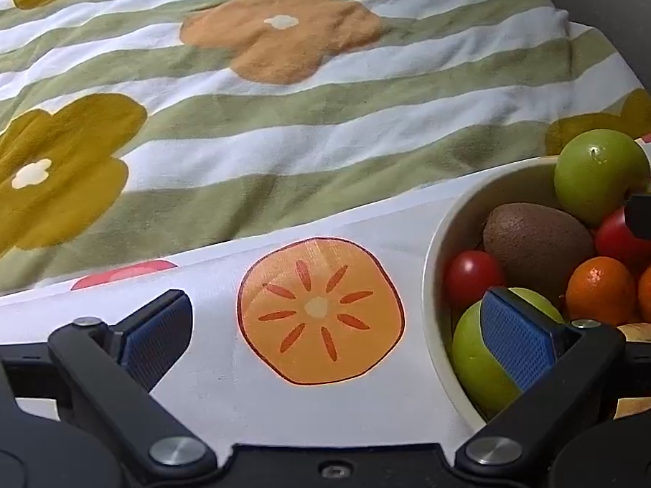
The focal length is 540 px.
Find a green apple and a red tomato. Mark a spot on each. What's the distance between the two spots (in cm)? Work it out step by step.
Green apple: at (602, 165), depth ≈ 24.9 cm
Red tomato: at (474, 272), depth ≈ 24.6 cm
Offset in the image plane ≈ 8.6 cm
Depth offset = 24.9 - 24.6 = 0.3 cm
Distance = sqrt(offset in the image plane^2 + depth offset^2) = sqrt(8.6^2 + 0.3^2) = 8.6 cm
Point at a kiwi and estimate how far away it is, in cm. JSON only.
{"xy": [538, 242], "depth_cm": 25.2}
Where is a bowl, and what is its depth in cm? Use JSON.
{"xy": [526, 181], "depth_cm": 28.8}
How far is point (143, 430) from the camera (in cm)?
6.5
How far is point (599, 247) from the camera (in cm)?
23.9
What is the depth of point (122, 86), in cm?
64.8
